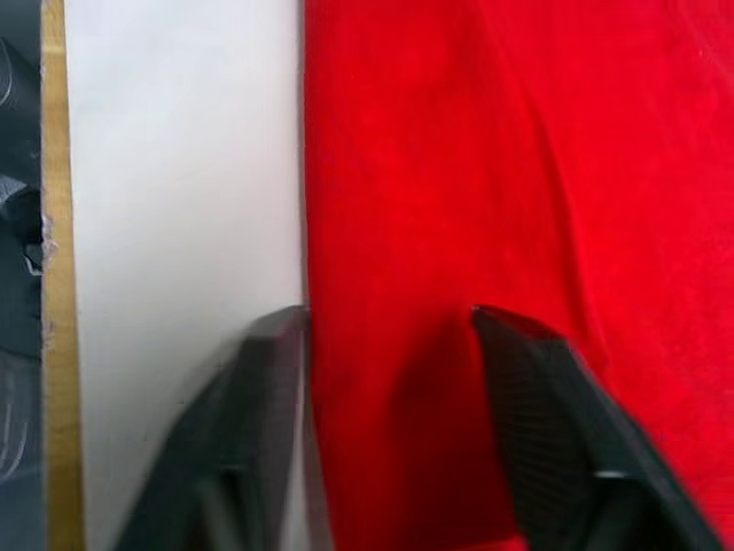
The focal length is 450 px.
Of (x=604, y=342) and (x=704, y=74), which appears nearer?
(x=604, y=342)

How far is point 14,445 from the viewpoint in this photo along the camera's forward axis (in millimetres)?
263

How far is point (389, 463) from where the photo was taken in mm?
89

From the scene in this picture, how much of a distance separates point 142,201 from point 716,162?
0.576 feet

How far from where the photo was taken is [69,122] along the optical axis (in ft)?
0.334

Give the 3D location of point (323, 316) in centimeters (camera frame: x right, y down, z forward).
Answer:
(-1.0, 1.0, 9.7)

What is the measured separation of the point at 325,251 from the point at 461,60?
7.7 centimetres

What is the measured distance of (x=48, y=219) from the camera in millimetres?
94

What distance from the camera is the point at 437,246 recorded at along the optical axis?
0.354 ft

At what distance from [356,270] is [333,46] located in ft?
0.225

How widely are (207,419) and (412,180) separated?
0.237ft

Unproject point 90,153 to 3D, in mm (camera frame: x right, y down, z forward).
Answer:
(-64, -27, 102)

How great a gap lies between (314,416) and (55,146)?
3.24 inches

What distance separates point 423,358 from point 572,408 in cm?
3.9

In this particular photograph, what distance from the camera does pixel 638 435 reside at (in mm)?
62

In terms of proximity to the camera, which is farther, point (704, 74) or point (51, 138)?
point (704, 74)

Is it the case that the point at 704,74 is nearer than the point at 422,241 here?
No

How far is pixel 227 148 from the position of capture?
11.2cm

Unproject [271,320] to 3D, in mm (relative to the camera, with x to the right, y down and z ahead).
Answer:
(-22, 11, 103)

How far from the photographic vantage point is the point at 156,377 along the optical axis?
94 millimetres

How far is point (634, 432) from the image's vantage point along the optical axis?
6.2 cm
